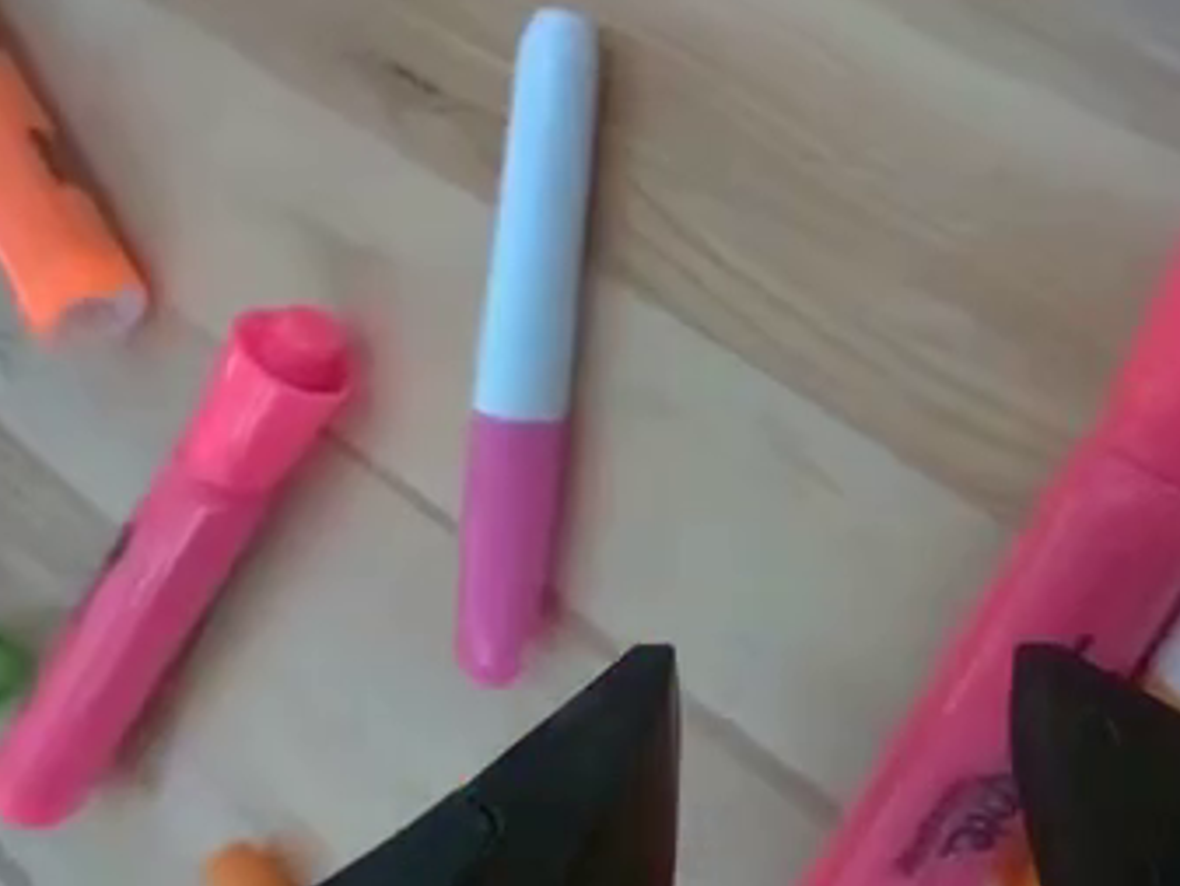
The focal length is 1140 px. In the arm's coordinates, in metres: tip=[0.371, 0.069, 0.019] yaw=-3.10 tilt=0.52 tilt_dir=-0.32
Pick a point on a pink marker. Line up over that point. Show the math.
Pink marker: pixel (1083, 621)
Where the gripper would land: (944, 601)
Offset right in the image: about 0.019 m
Offset up in the image: about 0.004 m
Image right, in the arm's axes = (cos(yaw), sin(yaw)) = (cos(-3.10), sin(-3.10)) = (-0.999, -0.042)
Image up, in the arm's axes = (-sin(yaw), cos(yaw)) = (0.042, -0.999)
Move = offset right * image right + offset up * image up = 0.019 * (-0.999, -0.042) + 0.004 * (0.042, -0.999) = (-0.019, -0.005) m
Target = tip + move = (0.371, 0.069) + (-0.019, -0.005) = (0.352, 0.064) m
Length of the move = sqrt((-0.019)^2 + (-0.005)^2) = 0.01965 m
Lined up to begin with (within 0.02 m)? 0.01965 < 0.02, so yes
